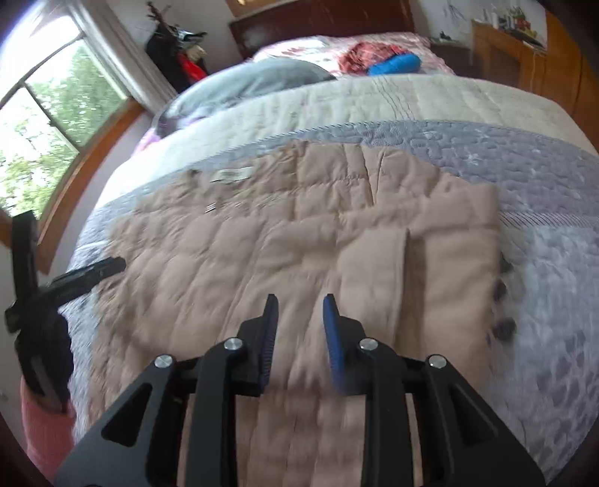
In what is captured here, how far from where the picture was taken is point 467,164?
0.545ft

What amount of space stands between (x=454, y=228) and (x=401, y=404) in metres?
0.126

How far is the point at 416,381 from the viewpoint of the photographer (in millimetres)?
61

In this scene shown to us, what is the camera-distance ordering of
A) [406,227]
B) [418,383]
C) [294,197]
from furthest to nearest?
[294,197], [406,227], [418,383]

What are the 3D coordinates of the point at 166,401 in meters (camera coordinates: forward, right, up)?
(0.047, -0.040, -0.046)

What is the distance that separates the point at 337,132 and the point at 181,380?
10.25 inches

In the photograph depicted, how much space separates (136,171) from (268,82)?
48.1 centimetres

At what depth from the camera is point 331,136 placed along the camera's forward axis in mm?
235

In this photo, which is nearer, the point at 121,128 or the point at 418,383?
the point at 418,383

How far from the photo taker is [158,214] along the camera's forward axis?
27.9 cm

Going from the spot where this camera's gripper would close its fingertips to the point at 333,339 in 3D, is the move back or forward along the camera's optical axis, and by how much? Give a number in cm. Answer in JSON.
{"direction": "back", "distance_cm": 4.3}

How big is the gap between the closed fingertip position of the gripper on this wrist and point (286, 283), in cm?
3.2

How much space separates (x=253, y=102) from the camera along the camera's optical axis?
14.39 inches

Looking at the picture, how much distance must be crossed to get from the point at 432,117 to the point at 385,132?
0.230 ft

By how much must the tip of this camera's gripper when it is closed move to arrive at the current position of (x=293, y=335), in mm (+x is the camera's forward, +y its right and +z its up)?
(1, -7, -17)

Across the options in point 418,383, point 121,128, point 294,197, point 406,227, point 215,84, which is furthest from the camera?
point 121,128

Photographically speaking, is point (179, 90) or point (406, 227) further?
point (179, 90)

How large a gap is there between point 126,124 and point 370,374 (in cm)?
201.9

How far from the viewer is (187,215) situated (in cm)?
24.7

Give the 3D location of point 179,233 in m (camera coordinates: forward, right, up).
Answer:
(0.234, -0.140, 0.014)

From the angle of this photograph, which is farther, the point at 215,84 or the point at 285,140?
the point at 215,84

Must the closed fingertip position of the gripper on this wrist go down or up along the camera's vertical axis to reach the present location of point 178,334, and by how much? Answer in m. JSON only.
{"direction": "down", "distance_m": 0.038}

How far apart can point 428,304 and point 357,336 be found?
62 millimetres

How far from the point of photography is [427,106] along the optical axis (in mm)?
218

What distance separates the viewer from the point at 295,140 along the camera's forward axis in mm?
248

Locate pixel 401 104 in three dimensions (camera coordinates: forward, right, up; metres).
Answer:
(0.232, 0.126, 0.181)

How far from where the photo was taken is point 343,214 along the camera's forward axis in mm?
172
